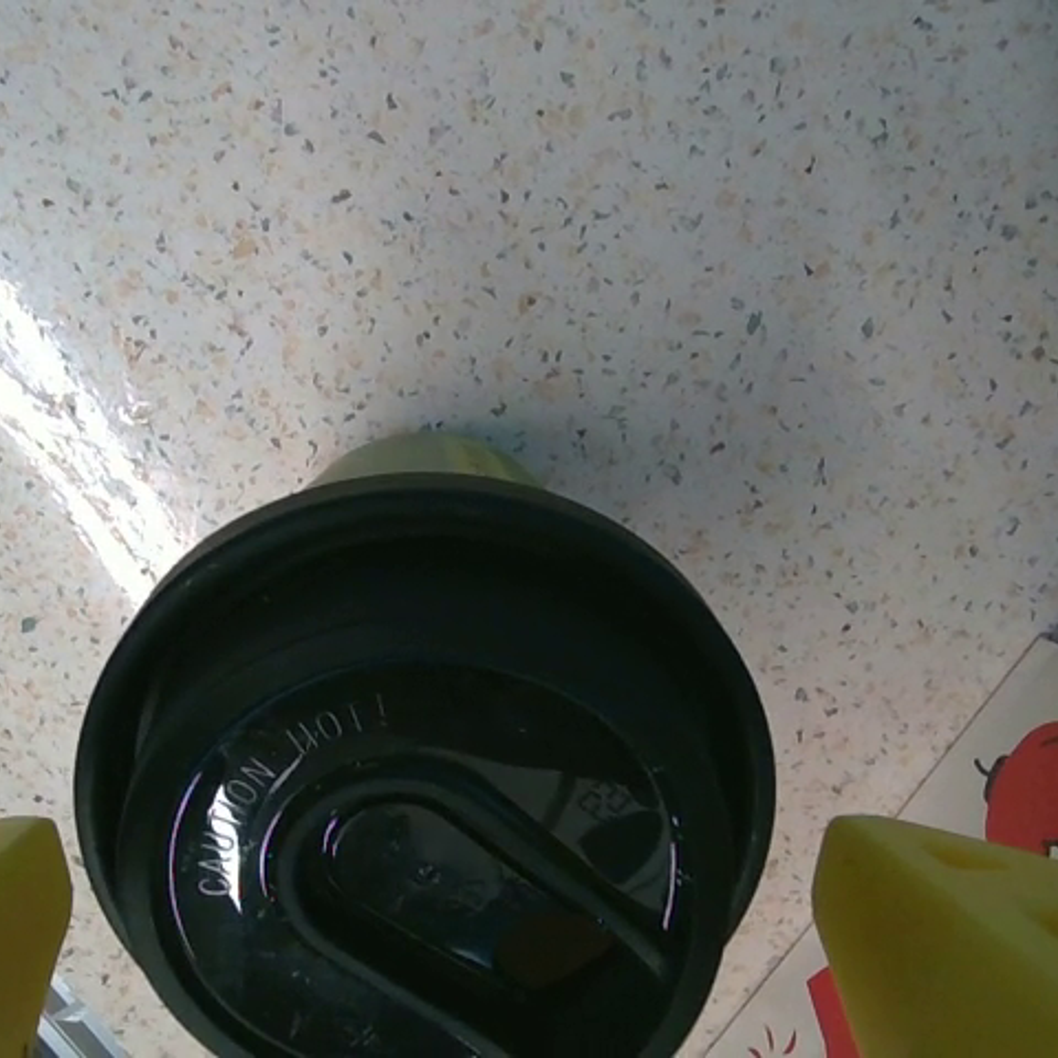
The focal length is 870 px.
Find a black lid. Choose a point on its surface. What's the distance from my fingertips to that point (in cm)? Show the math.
Where the fingertips would meet: at (439, 858), depth ≈ 9.3 cm
Black lid: at (426, 783), depth ≈ 9.4 cm
Forward = object depth - fingertip depth = 9.4 - 9.3 = 0.1 cm
Right of the fingertips ≈ -0.1 cm
Down from the fingertips ≈ -0.8 cm
Total distance = sqrt(forward^2 + right^2 + down^2) = sqrt(0.1^2 + (-0.1)^2 + (-0.8)^2) = 0.8 cm
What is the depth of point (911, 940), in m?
0.076
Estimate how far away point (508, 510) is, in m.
0.097
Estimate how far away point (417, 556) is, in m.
0.094
